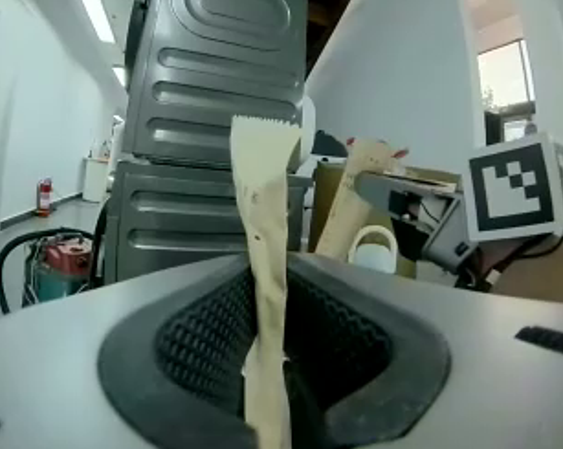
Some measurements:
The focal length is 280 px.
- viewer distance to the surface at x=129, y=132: 23.0 inches.
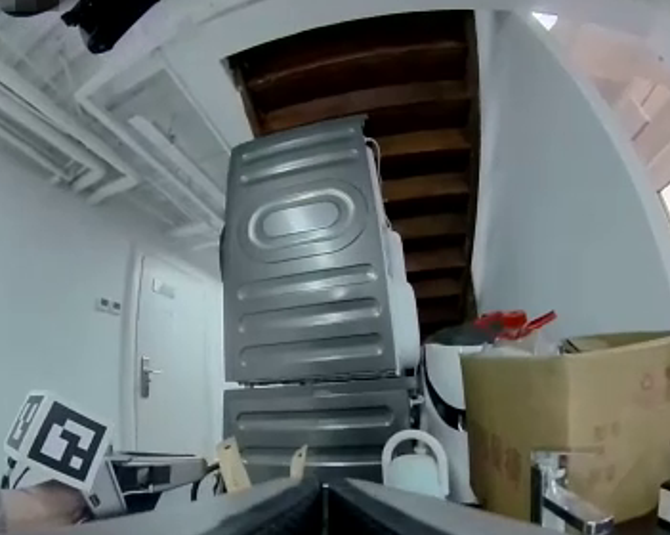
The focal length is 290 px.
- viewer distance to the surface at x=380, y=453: 23.2 inches.
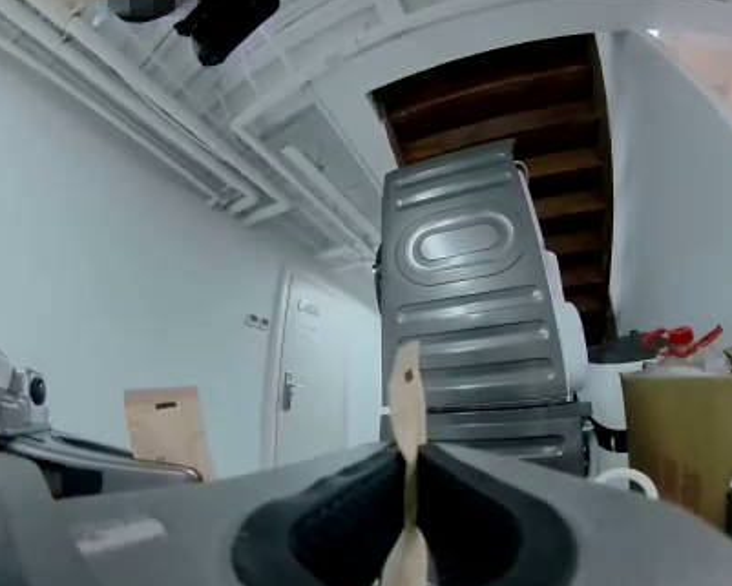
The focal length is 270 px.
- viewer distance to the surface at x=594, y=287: 70.8 inches.
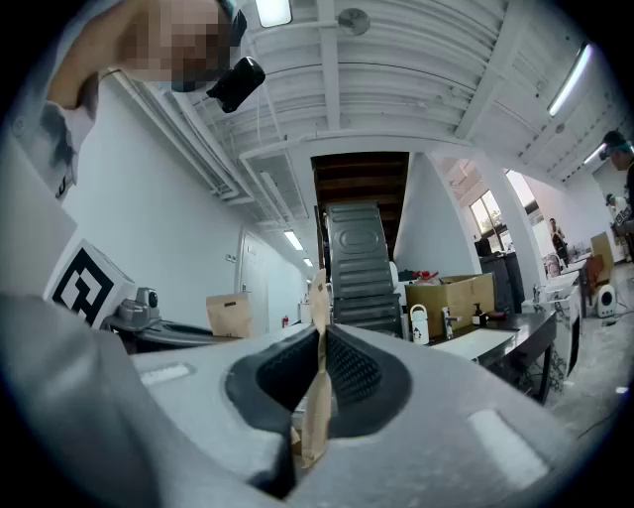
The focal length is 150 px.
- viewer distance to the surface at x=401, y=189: 76.5 inches.
